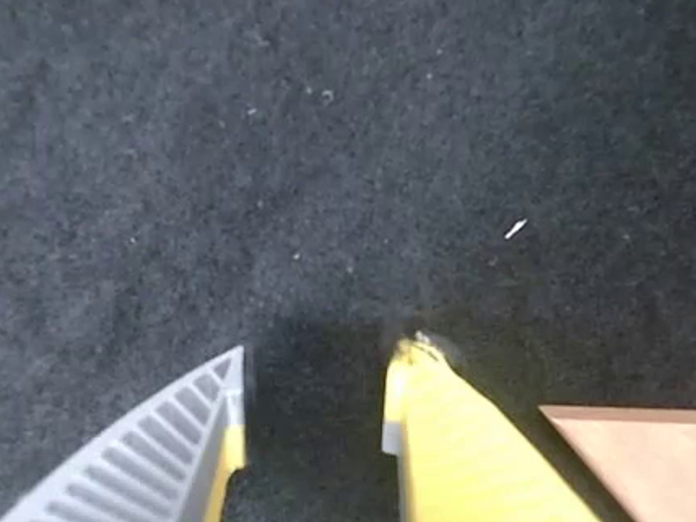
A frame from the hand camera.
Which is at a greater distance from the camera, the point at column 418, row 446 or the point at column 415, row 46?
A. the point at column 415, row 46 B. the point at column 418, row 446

A

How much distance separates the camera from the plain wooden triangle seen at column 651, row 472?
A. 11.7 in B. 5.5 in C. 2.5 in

B

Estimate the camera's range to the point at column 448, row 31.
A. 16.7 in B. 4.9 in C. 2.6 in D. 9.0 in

B

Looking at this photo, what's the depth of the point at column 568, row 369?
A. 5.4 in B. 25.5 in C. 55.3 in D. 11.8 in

A

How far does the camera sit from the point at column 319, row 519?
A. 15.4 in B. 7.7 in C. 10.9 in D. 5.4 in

D

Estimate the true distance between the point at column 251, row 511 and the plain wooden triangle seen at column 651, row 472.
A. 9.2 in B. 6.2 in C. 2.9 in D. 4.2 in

C

